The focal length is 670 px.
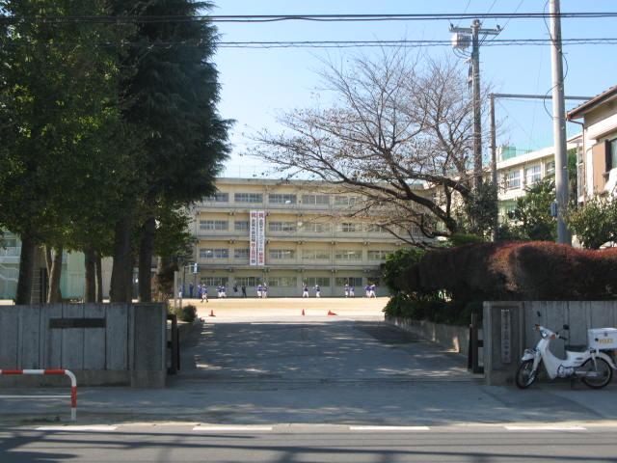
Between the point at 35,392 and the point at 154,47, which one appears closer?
the point at 35,392

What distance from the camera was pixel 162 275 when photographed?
3247cm

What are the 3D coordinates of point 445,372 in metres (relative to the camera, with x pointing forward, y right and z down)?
(14.27, 2.90, 2.99)

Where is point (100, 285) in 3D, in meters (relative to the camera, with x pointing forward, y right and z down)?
(30.11, -9.27, 2.39)

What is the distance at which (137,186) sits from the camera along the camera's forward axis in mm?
15547

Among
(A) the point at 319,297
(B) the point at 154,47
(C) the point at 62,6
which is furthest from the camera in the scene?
(A) the point at 319,297

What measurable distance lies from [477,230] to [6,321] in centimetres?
1457

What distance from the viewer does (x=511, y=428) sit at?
9.20m

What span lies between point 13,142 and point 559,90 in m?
13.1

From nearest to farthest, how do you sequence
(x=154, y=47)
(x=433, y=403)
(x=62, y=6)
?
(x=433, y=403) < (x=62, y=6) < (x=154, y=47)

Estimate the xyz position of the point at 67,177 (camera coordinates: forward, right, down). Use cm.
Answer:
(1278, -456, -103)

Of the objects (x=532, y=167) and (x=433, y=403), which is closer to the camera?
(x=433, y=403)

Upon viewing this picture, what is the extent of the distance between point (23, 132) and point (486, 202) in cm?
1405

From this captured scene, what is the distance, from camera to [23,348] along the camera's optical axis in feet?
41.1

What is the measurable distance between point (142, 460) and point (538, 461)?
4.25 metres

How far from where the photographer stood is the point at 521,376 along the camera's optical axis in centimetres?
1214

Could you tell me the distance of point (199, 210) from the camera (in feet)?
256

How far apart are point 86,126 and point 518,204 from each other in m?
18.6

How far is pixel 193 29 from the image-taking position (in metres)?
18.2

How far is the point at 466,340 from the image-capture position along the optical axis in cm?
1677

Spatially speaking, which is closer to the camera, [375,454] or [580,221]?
[375,454]

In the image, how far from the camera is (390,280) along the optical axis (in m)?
27.1

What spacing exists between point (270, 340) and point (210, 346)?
214 cm
